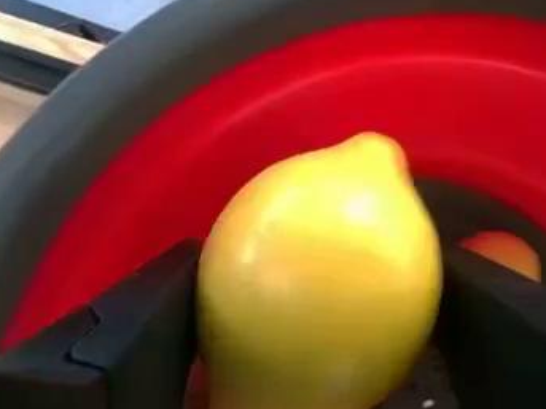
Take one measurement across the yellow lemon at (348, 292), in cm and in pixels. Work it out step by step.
Actual span ≈ 4.2 cm
Edge pixels: (196, 292), (440, 292)
Apparent span = 440 - 196 = 244 px
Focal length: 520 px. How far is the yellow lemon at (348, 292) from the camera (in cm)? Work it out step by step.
Depth = focal length * actual span / apparent span = 520 * 4.2 / 244 = 9.0 cm
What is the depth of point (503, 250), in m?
0.135
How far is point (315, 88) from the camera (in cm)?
11.9
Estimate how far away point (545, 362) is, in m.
0.066
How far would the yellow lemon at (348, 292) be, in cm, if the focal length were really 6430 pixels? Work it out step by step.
Depth = focal length * actual span / apparent span = 6430 * 4.2 / 244 = 110.7 cm
